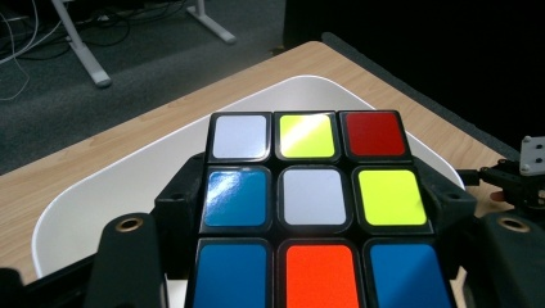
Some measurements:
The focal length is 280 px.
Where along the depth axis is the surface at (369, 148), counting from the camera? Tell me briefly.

Measured from the camera, the surface at (369, 148) is 86 millimeters away.

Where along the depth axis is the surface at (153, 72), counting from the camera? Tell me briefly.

Measured from the camera, the surface at (153, 72) is 1440 millimeters away.

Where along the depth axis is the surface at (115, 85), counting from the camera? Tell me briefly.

Measured from the camera, the surface at (115, 85) is 1354 millimeters away.

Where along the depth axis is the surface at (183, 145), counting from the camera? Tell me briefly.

Measured from the camera, the surface at (183, 145) is 224 millimeters away.

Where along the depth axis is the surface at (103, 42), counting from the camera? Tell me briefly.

Measured from the camera, the surface at (103, 42) is 1556 millimeters away.

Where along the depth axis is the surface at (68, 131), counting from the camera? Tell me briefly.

Measured from the camera, the surface at (68, 131) is 1154 millimeters away.

